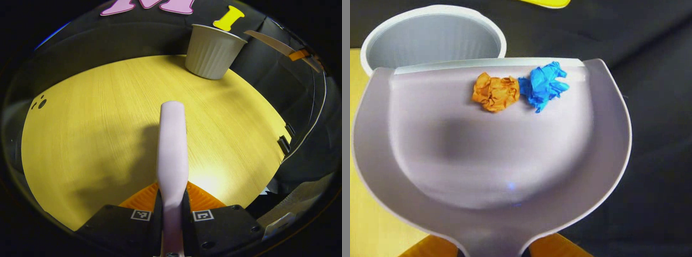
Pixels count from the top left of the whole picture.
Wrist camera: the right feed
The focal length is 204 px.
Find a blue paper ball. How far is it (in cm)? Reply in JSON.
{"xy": [543, 85], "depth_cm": 16.6}
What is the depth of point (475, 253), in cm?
9.6
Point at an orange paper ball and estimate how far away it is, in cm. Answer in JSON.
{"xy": [495, 92], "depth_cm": 16.6}
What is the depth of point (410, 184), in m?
0.152
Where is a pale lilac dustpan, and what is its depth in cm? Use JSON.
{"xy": [491, 152], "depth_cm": 16.5}
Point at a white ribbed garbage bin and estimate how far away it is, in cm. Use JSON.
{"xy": [433, 37], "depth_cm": 35.4}
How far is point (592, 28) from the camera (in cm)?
34.8
